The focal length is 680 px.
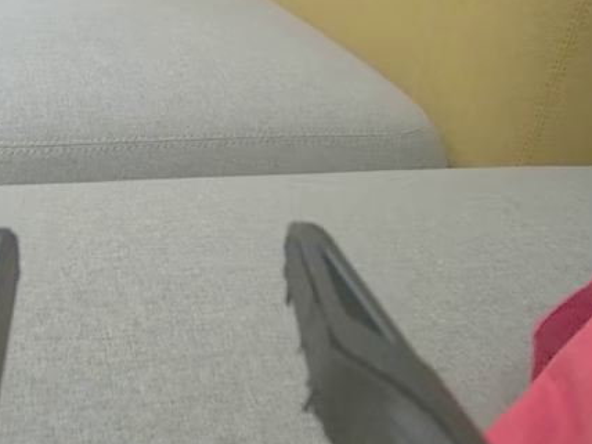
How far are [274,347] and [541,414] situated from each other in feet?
0.36

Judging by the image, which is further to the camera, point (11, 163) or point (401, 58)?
point (401, 58)

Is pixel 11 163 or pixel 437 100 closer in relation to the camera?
pixel 11 163

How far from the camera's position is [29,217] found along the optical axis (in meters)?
0.38

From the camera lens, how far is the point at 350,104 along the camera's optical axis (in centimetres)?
71.3

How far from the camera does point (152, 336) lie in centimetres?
29.9

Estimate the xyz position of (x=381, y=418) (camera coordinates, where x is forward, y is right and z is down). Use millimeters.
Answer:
(79, 9, 22)

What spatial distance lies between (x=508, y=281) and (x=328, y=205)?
11.5 centimetres

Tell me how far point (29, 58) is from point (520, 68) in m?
0.49

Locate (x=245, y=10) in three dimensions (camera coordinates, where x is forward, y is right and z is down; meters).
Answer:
(0.953, -0.071, -0.301)

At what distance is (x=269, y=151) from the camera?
64.6 cm

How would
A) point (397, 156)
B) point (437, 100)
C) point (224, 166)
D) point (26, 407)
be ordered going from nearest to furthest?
point (26, 407)
point (224, 166)
point (397, 156)
point (437, 100)

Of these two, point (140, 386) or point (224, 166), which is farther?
point (224, 166)

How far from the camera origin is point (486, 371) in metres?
0.32

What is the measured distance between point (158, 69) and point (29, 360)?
0.46m

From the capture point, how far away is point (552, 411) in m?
0.24

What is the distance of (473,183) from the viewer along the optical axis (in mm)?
517

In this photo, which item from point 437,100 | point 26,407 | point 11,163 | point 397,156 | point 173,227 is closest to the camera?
point 26,407

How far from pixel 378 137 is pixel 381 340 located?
0.63 m

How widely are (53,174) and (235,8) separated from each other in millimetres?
475

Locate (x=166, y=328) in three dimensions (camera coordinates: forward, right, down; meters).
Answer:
(0.306, -0.059, 0.049)

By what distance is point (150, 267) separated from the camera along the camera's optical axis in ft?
1.14

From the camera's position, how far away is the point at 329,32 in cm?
103.0
